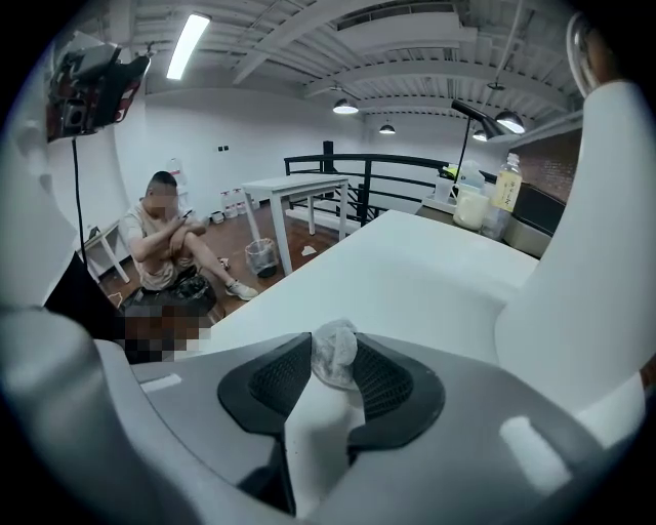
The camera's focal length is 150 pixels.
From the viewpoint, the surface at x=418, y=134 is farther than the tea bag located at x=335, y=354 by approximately 3.61 m.
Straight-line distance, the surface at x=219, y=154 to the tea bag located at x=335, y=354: 3.82 m.
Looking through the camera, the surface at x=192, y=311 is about 0.76 m away.
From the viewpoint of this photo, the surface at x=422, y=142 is 3.77 m away.
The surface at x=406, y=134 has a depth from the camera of 3.94 m.
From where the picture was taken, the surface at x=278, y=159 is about 3.31 m away.
